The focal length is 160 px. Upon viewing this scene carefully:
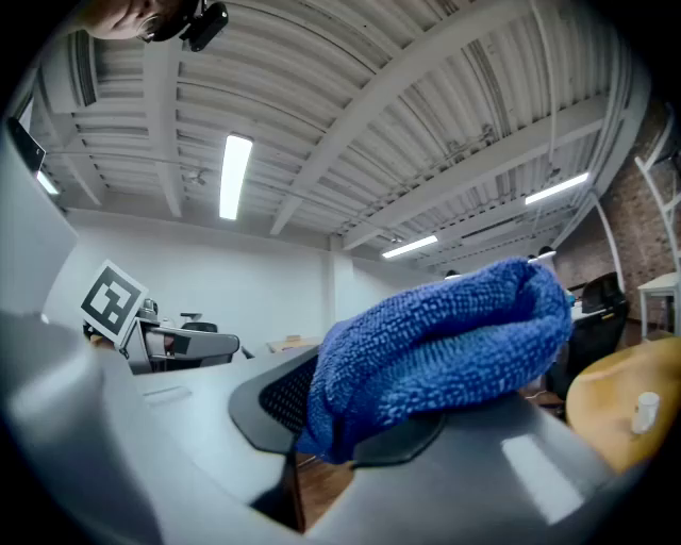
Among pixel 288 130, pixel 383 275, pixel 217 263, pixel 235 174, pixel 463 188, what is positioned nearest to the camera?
pixel 235 174

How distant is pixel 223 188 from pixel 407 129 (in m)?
1.877

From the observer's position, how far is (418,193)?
2088mm

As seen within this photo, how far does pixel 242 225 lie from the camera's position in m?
2.391

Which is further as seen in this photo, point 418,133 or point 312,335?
point 312,335

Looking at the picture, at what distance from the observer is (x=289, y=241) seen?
2877 millimetres

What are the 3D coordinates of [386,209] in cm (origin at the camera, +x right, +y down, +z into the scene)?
(74.1, -95.7, 253.4)

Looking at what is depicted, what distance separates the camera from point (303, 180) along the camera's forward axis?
1.620 m

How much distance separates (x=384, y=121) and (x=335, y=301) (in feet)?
9.279

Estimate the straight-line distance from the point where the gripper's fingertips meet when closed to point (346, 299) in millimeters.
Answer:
3172

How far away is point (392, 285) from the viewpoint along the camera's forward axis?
4551 mm

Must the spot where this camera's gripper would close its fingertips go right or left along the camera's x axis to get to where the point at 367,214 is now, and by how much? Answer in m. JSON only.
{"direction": "right", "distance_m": 0.465}

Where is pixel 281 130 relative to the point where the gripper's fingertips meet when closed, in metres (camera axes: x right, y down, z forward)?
(-0.587, -1.393, 1.138)

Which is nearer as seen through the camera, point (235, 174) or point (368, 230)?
point (235, 174)

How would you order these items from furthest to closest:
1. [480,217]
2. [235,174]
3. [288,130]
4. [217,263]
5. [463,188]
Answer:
[480,217], [217,263], [463,188], [288,130], [235,174]

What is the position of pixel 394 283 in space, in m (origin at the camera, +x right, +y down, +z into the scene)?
(1.546, 0.499, 4.625)

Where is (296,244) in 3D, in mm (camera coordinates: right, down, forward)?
(-864, -427, 2962)

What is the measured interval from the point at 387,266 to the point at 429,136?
357.0 cm

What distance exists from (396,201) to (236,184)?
2184 millimetres

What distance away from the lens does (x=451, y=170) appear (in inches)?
66.45

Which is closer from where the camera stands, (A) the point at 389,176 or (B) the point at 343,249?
(A) the point at 389,176

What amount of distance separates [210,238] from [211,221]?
0.283 m

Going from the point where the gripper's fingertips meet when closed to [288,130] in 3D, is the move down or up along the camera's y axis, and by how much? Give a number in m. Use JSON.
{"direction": "up", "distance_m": 1.408}

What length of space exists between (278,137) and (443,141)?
1.804m

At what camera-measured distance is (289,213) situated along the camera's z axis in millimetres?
2091

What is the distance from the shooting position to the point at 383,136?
140.6cm

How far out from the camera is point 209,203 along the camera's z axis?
2.025m
